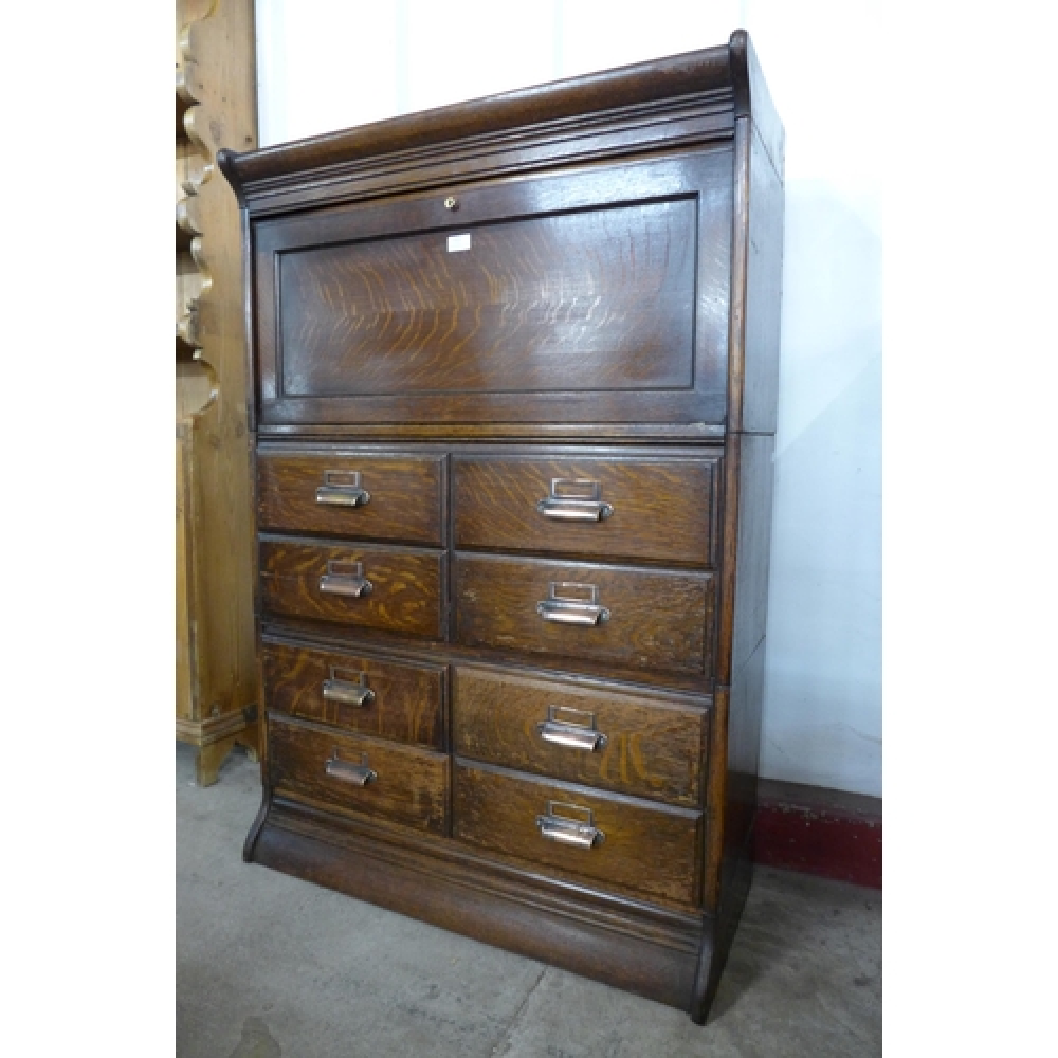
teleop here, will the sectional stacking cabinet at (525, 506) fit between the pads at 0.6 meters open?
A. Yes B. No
B
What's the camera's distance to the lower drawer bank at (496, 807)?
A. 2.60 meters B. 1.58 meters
B
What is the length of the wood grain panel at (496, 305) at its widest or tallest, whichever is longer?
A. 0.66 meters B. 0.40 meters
A
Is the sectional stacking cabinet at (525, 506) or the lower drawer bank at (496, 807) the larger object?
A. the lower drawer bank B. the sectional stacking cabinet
B
